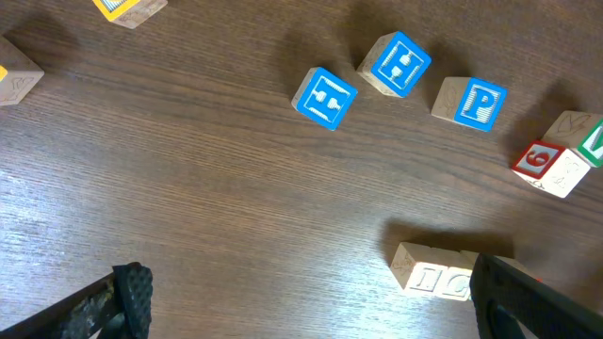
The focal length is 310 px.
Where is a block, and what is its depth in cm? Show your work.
Pixel: (394, 65)
Edges: (372, 48), (417, 81)
Size in the image = sqrt((417 - 372)**2 + (81 - 48)**2) = 56 px
True size ~ 3.7 cm
Distance = focal length * true size / size in the image = 310 * 3.7 / 56 = 20.5 cm
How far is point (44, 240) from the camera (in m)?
0.231
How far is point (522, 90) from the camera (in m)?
0.240
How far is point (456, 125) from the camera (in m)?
0.242
